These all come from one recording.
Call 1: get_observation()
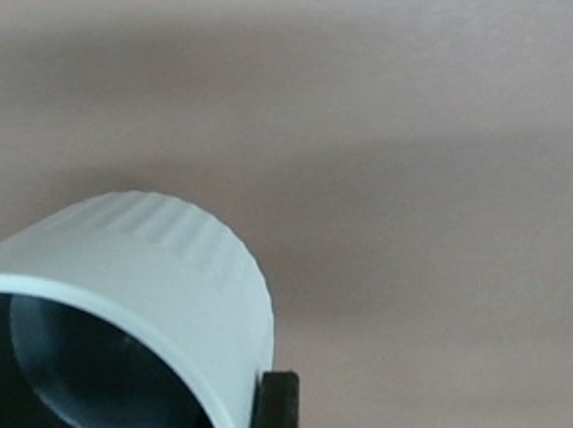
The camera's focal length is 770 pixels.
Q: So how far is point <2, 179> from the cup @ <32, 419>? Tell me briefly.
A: About 109 mm, straight-line.
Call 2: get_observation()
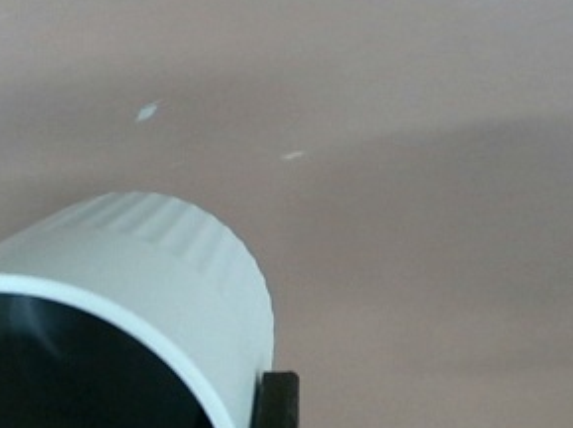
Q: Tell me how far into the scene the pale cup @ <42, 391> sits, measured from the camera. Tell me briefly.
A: Approximately 222 mm.
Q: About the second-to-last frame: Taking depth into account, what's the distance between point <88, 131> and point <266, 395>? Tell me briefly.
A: approx 165 mm
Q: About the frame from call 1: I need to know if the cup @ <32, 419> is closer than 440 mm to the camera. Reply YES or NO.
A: YES
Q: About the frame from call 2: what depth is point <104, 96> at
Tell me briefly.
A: Roughly 336 mm from the viewpoint.
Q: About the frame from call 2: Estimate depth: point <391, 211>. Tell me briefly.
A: I'd estimate 340 mm.
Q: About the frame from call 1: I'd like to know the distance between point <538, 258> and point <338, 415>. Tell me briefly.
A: Around 101 mm.
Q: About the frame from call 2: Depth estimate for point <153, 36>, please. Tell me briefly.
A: The depth is 327 mm.
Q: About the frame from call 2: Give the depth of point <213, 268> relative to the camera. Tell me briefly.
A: Roughly 192 mm from the viewpoint.
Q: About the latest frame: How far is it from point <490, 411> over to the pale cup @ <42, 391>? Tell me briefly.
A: Around 218 mm.
